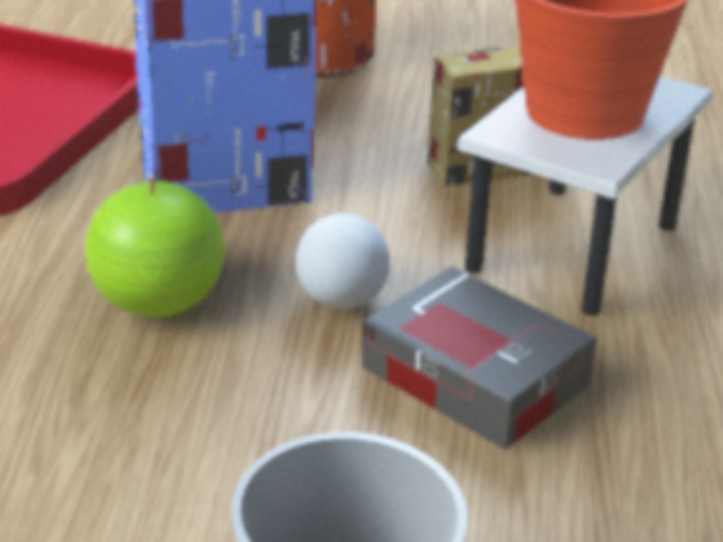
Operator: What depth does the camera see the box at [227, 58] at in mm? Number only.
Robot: 784
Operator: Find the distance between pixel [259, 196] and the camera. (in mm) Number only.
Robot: 839
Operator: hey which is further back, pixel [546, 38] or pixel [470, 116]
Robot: pixel [470, 116]
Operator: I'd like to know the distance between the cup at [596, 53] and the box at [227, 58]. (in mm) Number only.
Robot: 205
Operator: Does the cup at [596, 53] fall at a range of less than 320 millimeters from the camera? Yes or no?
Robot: No.
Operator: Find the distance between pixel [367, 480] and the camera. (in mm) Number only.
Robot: 540
